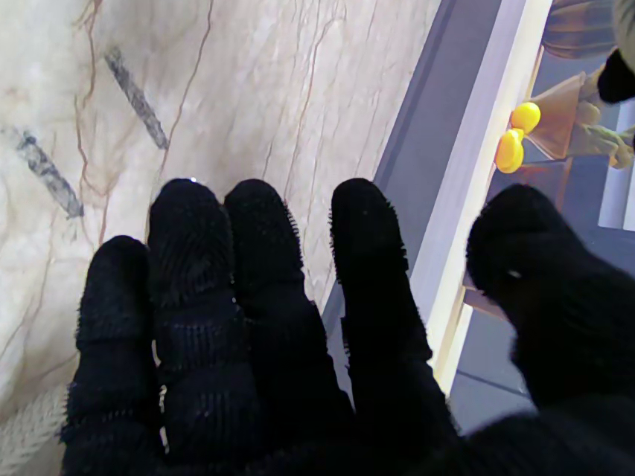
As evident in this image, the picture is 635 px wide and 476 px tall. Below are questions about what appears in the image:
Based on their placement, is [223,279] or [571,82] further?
[571,82]

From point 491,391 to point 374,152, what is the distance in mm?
289

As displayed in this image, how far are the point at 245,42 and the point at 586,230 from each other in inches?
13.54

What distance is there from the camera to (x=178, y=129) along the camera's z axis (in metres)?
0.21

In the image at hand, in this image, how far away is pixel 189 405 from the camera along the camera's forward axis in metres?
0.08

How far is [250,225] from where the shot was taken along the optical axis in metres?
0.10

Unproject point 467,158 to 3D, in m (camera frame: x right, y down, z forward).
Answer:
(0.171, -0.091, 0.474)

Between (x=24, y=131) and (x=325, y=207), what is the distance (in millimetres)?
287

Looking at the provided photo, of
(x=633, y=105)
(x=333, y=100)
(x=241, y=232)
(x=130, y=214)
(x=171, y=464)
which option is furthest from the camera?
(x=633, y=105)

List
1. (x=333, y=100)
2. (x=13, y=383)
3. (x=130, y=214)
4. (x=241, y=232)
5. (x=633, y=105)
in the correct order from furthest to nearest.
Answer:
1. (x=633, y=105)
2. (x=333, y=100)
3. (x=130, y=214)
4. (x=13, y=383)
5. (x=241, y=232)

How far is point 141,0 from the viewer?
0.18m

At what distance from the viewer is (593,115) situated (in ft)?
1.42

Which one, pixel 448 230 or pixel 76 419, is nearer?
pixel 76 419

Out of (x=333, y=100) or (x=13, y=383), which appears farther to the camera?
(x=333, y=100)

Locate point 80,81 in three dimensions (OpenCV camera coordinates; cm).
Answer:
(-9.7, -6.4, 16.2)

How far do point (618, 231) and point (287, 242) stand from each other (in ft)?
1.29

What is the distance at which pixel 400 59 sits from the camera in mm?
505

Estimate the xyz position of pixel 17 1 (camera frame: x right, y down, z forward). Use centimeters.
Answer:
(-10.5, -8.3, 13.6)

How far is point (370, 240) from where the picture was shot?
104 millimetres

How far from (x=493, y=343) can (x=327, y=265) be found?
178 millimetres

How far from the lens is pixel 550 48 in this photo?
49.2cm

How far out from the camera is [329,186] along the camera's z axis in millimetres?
405

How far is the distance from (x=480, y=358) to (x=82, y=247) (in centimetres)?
34.1
